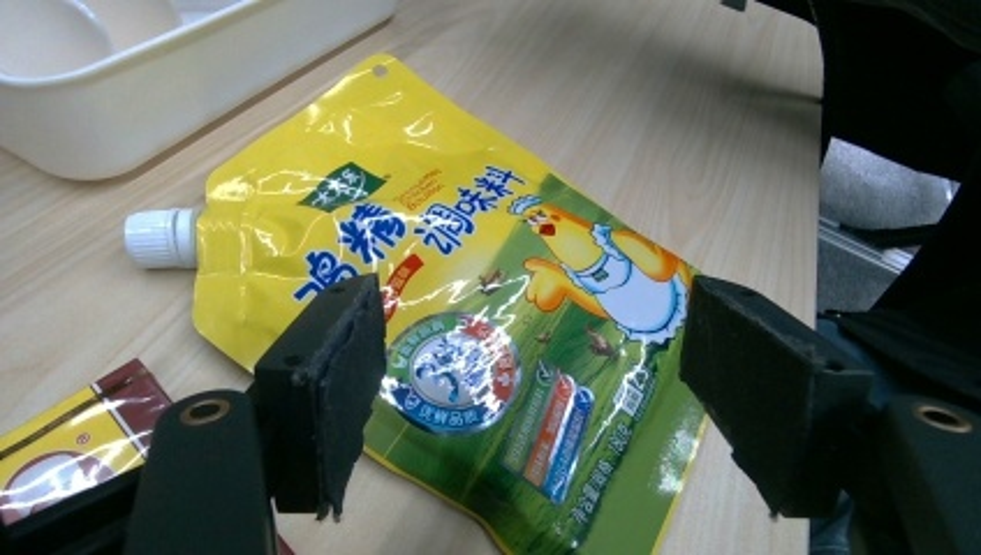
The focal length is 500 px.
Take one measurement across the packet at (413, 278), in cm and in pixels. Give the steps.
Actual size ~ 20.1 cm
Edges: (239, 155), (683, 469)
Size in pixels = sqrt((683 - 239)**2 + (469 - 155)**2) = 544 px
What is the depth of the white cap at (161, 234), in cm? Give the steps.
Actual size ~ 1.9 cm
Edges: (161, 211), (161, 267)
Size in pixels = 267 - 211 = 56 px
Depth = focal length * actual size / size in pixels = 500 * 1.9 / 56 = 17.0 cm
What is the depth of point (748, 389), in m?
0.082
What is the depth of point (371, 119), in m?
0.229
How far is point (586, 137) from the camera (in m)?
0.278
